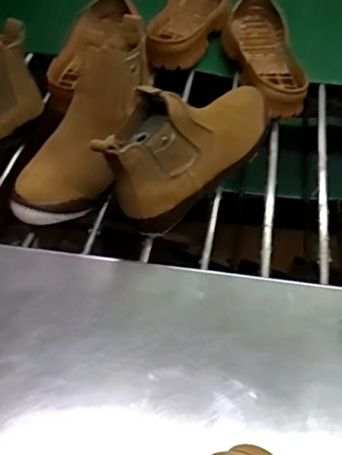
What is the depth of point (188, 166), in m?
0.537
